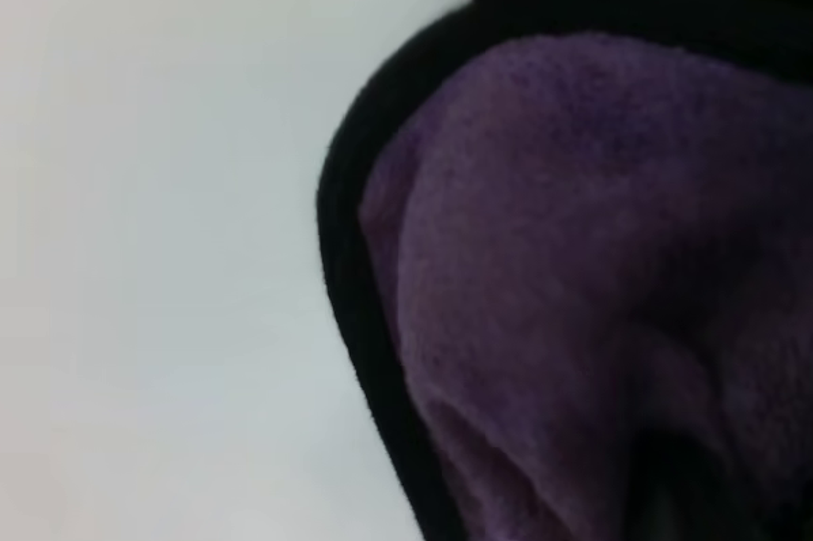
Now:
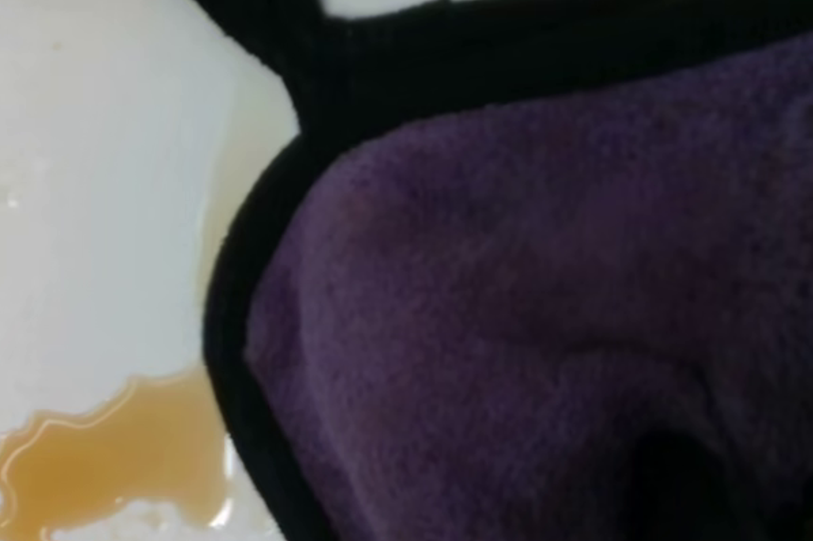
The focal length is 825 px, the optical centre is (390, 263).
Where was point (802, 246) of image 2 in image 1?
out of view
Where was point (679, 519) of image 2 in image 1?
on the gripper
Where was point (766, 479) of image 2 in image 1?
on the gripper
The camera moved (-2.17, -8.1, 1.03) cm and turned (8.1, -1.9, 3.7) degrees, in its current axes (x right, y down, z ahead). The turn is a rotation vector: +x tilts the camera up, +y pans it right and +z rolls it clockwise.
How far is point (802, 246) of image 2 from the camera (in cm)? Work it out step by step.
Same point in image 1: out of view, so can't triangulate
Estimated depth: about 11.4 cm
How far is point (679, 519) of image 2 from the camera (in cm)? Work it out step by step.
Same point in image 1: it moves with the camera, so can't triangulate
Estimated depth: about 9.6 cm
